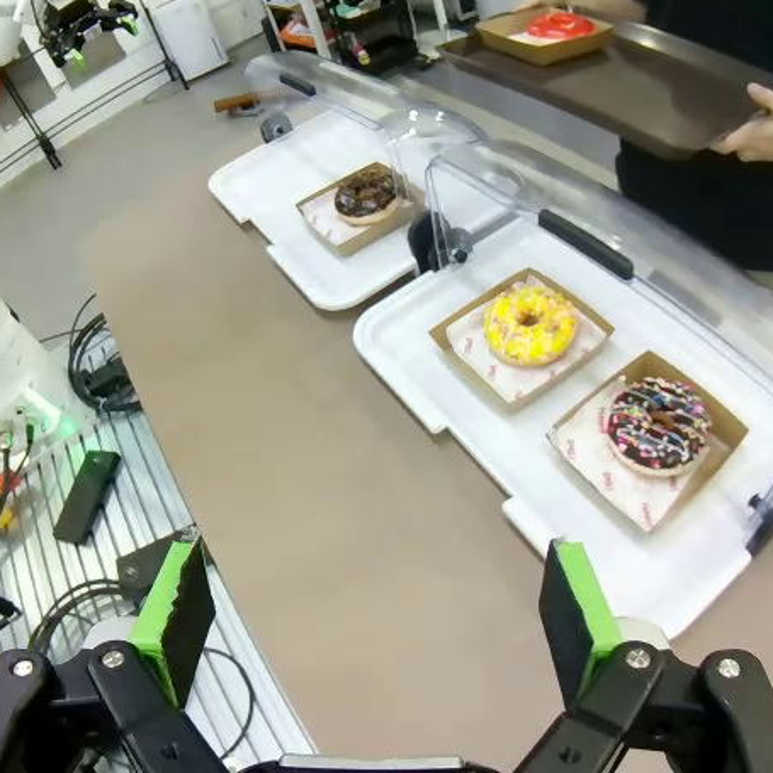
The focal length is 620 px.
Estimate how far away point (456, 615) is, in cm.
47.8
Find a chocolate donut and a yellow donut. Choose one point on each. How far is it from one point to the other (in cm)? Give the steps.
Chocolate donut: at (658, 420), depth ≈ 48.5 cm
Yellow donut: at (530, 323), depth ≈ 60.4 cm
Offset across the image ≈ 12.3 cm
Depth offset = 60.4 - 48.5 = 11.9 cm
Total distance = sqrt(offset across the image^2 + depth offset^2) = sqrt(12.3^2 + 11.9^2) = 17.1 cm
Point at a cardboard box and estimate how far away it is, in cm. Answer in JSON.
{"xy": [496, 33], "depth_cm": 68.6}
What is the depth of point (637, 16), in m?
0.680
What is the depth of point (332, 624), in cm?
50.2
